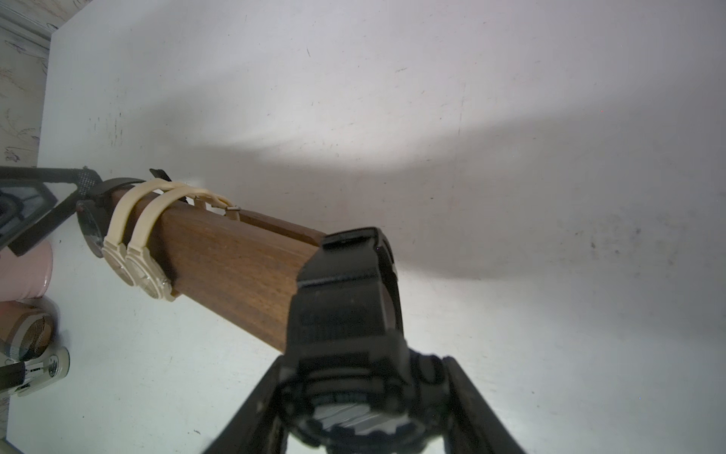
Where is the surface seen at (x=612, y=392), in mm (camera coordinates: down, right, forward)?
(81, 129, 132)

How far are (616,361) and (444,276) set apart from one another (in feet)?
0.31

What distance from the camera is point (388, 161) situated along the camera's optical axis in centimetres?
19.2

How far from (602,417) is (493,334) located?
0.198 feet

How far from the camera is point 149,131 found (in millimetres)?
332

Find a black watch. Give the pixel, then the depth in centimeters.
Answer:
(345, 354), 6.9 centimeters

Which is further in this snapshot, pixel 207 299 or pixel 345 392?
pixel 207 299

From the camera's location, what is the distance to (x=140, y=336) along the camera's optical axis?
30.0 cm

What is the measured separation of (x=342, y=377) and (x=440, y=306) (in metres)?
0.12

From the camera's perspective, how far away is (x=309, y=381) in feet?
0.22

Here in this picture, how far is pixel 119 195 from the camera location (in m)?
0.19

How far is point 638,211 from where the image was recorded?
13.4 cm

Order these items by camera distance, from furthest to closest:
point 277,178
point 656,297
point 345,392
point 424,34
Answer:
point 277,178
point 424,34
point 656,297
point 345,392

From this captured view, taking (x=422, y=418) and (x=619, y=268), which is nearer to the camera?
(x=422, y=418)

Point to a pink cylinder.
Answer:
(24, 271)

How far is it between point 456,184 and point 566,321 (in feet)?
0.31

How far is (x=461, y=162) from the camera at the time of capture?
0.561ft

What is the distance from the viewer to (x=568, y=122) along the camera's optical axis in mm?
150

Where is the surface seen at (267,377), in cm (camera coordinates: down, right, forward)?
(4.0, -2.8, 7.2)
